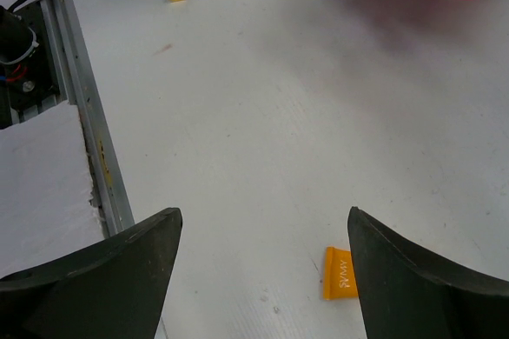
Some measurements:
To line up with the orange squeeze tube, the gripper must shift right.
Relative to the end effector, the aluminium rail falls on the left.
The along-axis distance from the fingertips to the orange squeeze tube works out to 4.2 cm.
